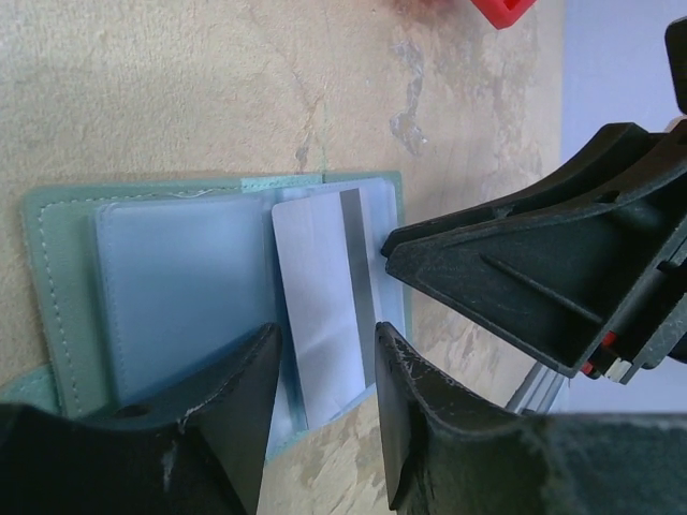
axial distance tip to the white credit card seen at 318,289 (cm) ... 1.7
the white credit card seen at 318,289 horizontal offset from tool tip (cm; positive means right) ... -0.3
